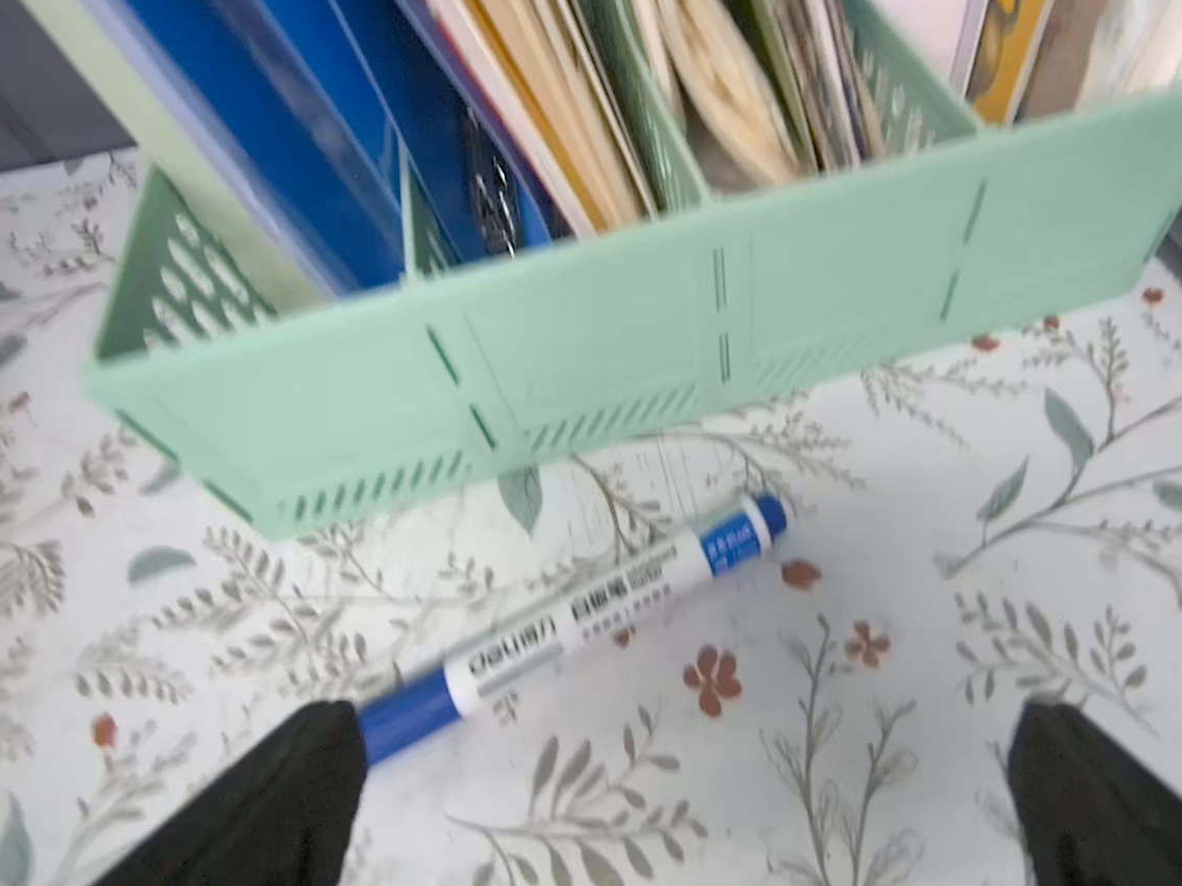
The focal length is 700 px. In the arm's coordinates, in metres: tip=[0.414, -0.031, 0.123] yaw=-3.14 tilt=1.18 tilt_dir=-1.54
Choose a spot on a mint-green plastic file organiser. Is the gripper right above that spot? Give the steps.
Mint-green plastic file organiser: at (333, 412)
Going straight down, the gripper lands at: (729, 862)
Error right in the picture ≈ -0.112 m
Error up in the picture ≈ 0.094 m
Picture right, in the arm's axes = (cos(yaw), sin(yaw)) = (cos(-3.14), sin(-3.14)) = (-1.000, -0.002)
Picture up, in the arm's axes = (-sin(yaw), cos(yaw)) = (0.002, -1.000)
Move = error right * picture right + error up * picture up = -0.112 * (-1.000, -0.002) + 0.094 * (0.002, -1.000) = (0.112, -0.094) m
Target = tip + move = (0.414, -0.031) + (0.112, -0.094) = (0.526, -0.125) m
Distance to move = sqrt(0.112^2 + (-0.094)^2) = 0.146 m
Lined up (within 0.02 m)? 0.146 >= 0.02, so no
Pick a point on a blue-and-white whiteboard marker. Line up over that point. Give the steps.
Blue-and-white whiteboard marker: at (713, 546)
Going straight down, the gripper lands at: (729, 862)
Error right in the picture ≈ -0.003 m
Error up in the picture ≈ 0.073 m
Picture right, in the arm's axes = (cos(yaw), sin(yaw)) = (cos(-3.14), sin(-3.14)) = (-1.000, -0.002)
Picture up, in the arm's axes = (-sin(yaw), cos(yaw)) = (0.002, -1.000)
Move = error right * picture right + error up * picture up = -0.003 * (-1.000, -0.002) + 0.073 * (0.002, -1.000) = (0.003, -0.073) m
Target = tip + move = (0.414, -0.031) + (0.003, -0.073) = (0.417, -0.104) m
Distance to move = sqrt(0.003^2 + (-0.073)^2) = 0.073 m
Lined up before moving (within 0.02 m)? 0.073 >= 0.02, so no
